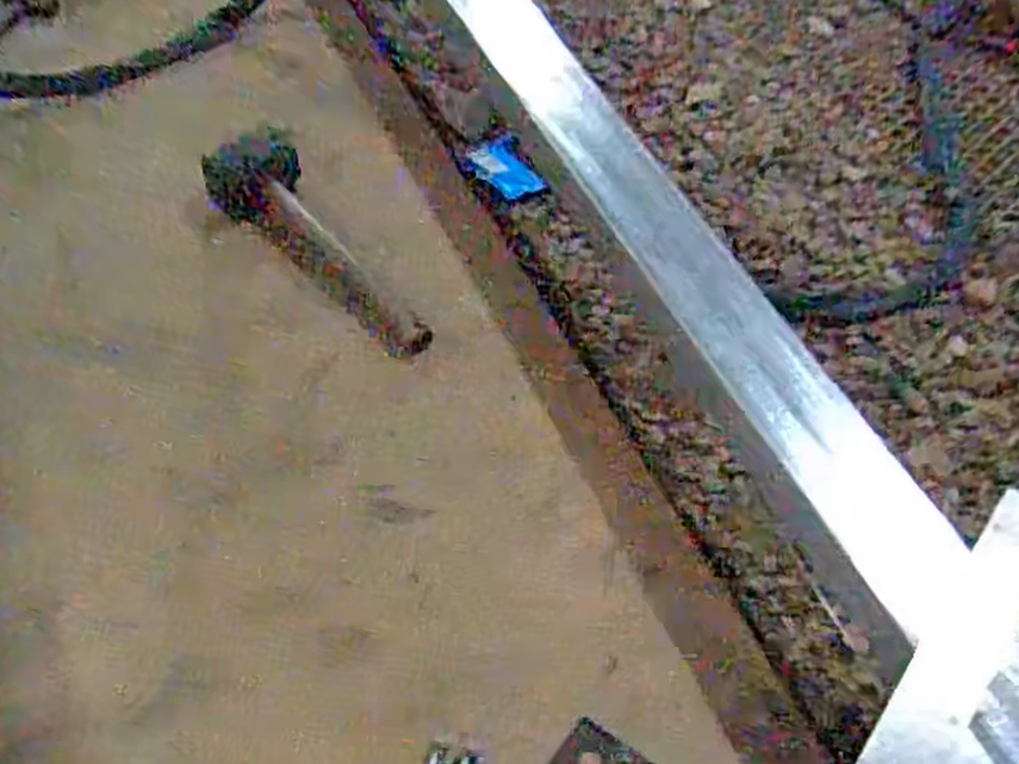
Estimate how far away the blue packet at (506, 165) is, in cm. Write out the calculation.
Edges: (482, 142), (526, 199)
Physical size ≈ 8.6 cm
Apparent size = √((526 - 482)² + (199 - 142)²) = 72 px
Focal length ≈ 880 px
Distance from the camera = focal length × physical size / apparent size = 880 × 8.6 / 72 = 105.1 cm
